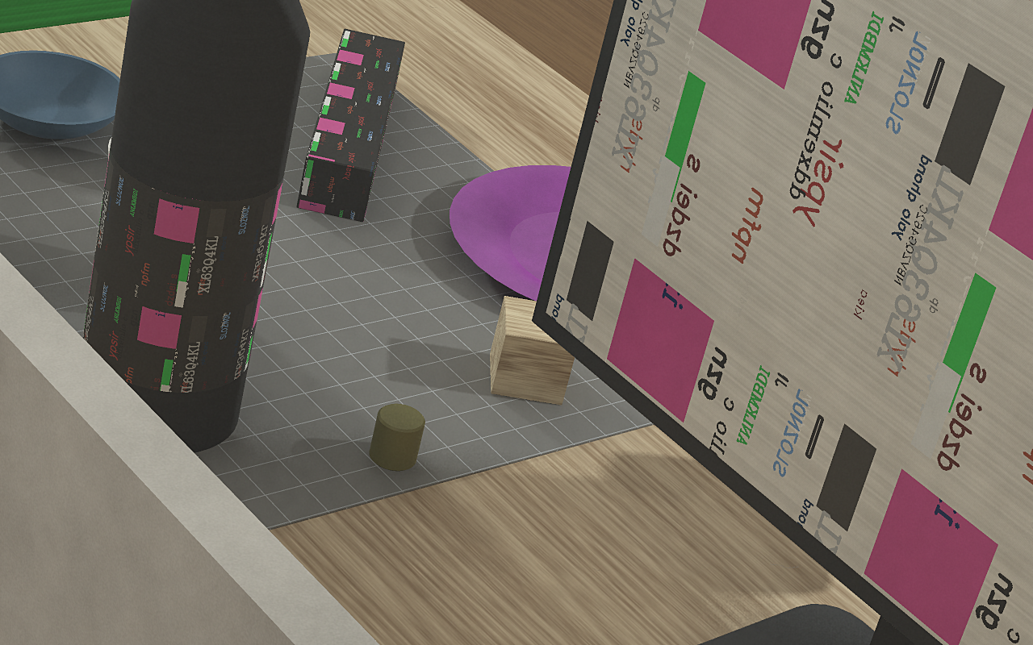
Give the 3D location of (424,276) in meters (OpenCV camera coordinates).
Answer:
(-0.056, -0.028, 1.496)

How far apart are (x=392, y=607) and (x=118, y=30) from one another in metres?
0.614

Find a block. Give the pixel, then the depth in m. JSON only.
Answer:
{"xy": [527, 357], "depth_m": 1.390}

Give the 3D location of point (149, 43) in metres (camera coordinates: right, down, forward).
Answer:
(-0.175, -0.133, 1.176)

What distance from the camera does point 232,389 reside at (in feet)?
4.235

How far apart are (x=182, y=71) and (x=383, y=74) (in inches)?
18.33

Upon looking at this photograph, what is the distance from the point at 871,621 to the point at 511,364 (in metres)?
0.250

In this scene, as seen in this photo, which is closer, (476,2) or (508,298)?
(508,298)

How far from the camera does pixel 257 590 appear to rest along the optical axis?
631 mm

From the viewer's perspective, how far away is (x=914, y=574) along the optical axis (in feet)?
3.688

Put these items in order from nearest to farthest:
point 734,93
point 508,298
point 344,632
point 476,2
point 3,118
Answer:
1. point 344,632
2. point 734,93
3. point 508,298
4. point 3,118
5. point 476,2

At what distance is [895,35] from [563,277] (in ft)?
0.877

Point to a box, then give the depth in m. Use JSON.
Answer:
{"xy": [351, 126], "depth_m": 1.559}

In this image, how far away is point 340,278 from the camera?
147.4 centimetres

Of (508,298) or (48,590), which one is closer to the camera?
(48,590)

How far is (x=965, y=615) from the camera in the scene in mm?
1105

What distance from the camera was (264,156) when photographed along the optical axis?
1210 millimetres

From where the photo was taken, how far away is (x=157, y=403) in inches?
50.01

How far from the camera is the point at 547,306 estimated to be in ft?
4.229
